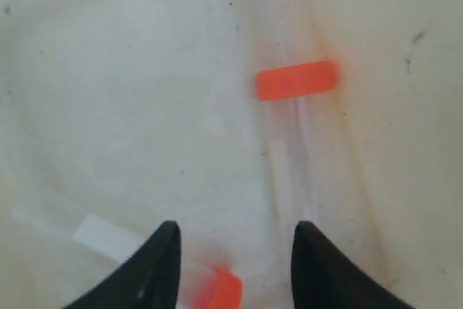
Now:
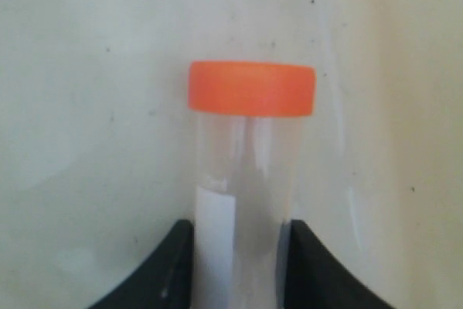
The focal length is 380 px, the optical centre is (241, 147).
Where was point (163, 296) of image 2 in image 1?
on the gripper
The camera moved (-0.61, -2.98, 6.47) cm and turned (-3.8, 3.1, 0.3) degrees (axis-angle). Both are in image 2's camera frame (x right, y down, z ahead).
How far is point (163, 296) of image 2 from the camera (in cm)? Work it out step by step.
In image 1: it moves with the camera, so can't triangulate
Depth ~ 7.7 cm
